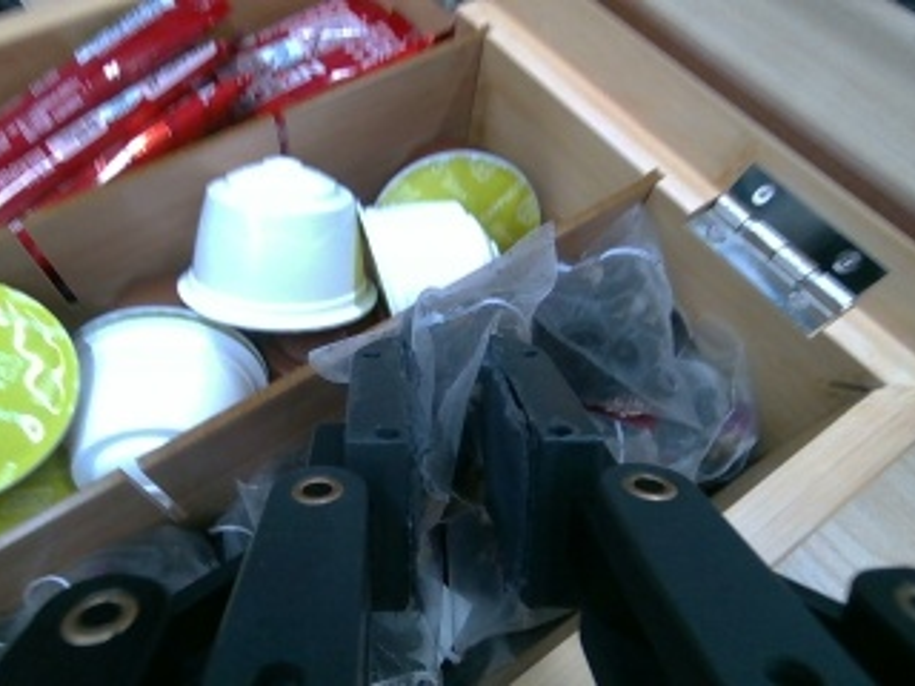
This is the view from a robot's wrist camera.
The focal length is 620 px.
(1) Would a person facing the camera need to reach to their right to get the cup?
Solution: yes
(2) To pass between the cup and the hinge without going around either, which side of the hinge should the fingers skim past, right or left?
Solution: left
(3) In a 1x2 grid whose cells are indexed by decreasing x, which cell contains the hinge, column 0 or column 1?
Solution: column 0
